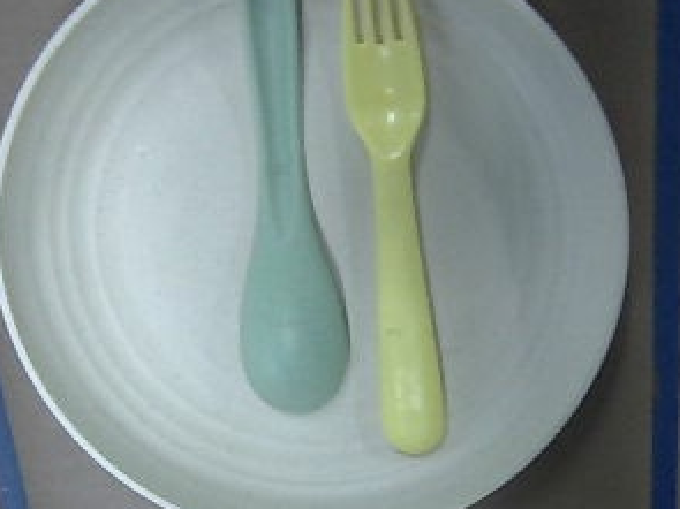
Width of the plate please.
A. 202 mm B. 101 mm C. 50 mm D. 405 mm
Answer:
A
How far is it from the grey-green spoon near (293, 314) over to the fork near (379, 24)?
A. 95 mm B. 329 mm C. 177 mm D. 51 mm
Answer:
A
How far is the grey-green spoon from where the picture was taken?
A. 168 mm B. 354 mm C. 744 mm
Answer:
B
